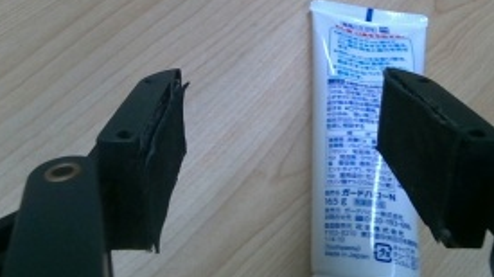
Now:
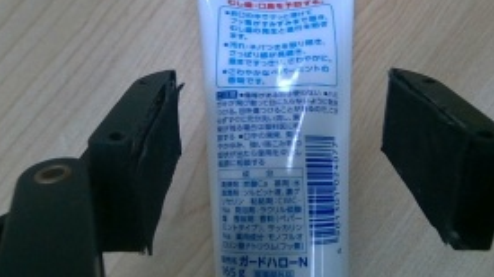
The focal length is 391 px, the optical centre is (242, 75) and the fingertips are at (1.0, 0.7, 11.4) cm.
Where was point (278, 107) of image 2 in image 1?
[373, 94]
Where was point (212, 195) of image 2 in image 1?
[319, 148]
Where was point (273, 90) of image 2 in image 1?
[369, 84]
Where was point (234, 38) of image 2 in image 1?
[341, 48]
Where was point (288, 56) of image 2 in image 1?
[379, 65]
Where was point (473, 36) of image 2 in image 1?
out of view
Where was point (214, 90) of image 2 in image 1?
[326, 78]
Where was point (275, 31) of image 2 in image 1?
[369, 50]
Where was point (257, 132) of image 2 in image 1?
[359, 107]
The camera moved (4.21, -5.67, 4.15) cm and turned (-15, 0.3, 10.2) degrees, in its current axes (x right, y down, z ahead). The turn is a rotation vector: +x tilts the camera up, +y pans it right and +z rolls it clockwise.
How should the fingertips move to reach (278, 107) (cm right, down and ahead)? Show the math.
Match in image 1: (373, 94)
Lens distortion: small
Without the rotation = (373, 94) rotated by (15, -0.3, -10.2) degrees = (367, -33)
Shift in y = -33 - 107 = -140 px
Pixels from centre = -33 - 75 = -108 px
Depth = (focal length × move down - pixels from centre × move ahead) / shift = (391 × (-5.67) - (-108) × 4.15) / (-140) = (-2216.97 - (-448.2)) / (-140) = -1768.77 / (-140) = 12.6 cm
Right of the camera = (x - centre x) × depth / focal length = (278 - 242) × 12.6 / 391 = 1.2 cm
Down from the camera = (y - centre y) × depth / focal length = (107 - 75) × 12.6 / 391 = 1.0 cm
From the fingertips = (right, down, depth) - fingertips = (1.2, 1.0, 12.6) - (1.0, 0.7, 11.4) = (0.2, 0.3, 1.2) cm
Between the fingers? maybe
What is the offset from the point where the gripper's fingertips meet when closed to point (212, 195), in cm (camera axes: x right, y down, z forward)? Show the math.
Match in image 1: (319, 148)
Lens distortion: small
Without the rotation = (319, 148) rotated by (15, -0.3, -10.2) degrees = (319, 31)
Shift in y = 31 - 195 = -164 px
Pixels from centre = 31 - 75 = -44 px
Depth = (focal length × move down - pixels from centre × move ahead) / shift = (391 × (-5.67) - (-44) × 4.15) / (-164) = (-2216.97 - (-182.6)) / (-164) = -2034.37 / (-164) = 12.4 cm
Right of the camera = (x - centre x) × depth / focal length = (212 - 242) × 12.4 / 391 = -1.0 cm
Down from the camera = (y - centre y) × depth / focal length = (195 - 75) × 12.4 / 391 = 3.8 cm
From the fingertips = (right, down, depth) - fingertips = (-1.0, 3.8, 12.4) - (1.0, 0.7, 11.4) = (-2.0, 3.1, 1.0) cm
Between the fingers? no
